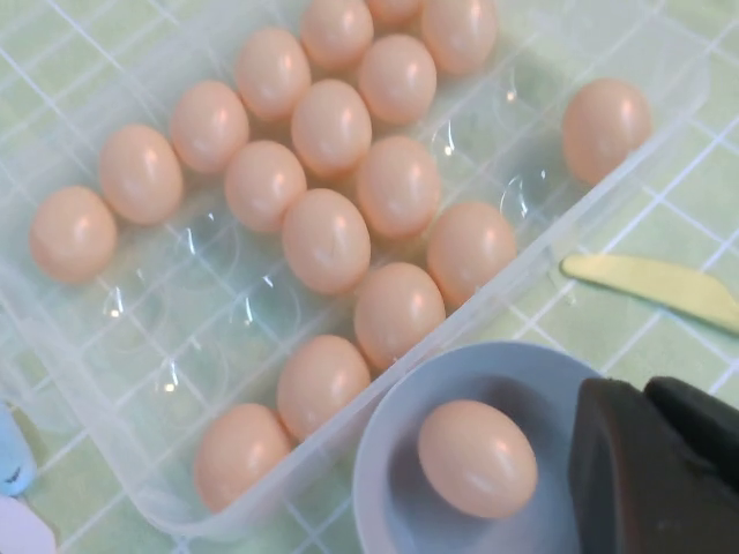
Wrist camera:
Q1. If I drew a straight line from the spot at pixel (x=381, y=312) to the spot at pixel (x=598, y=481), how long would it be? Use cm.
A1. 21.4

Q2. What is the depth value of the spot at pixel (x=381, y=312)? Use cm.
A2. 31.3

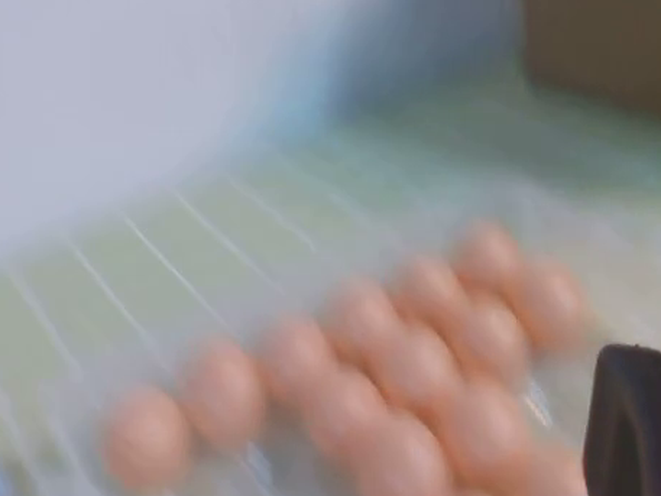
Q3. If I drew a straight line from the spot at pixel (x=482, y=182) to the spot at pixel (x=647, y=431), how long would it be? Use cm.
A3. 60.9

Q4. What is the depth value of the spot at pixel (x=444, y=304)? Use cm.
A4. 49.5

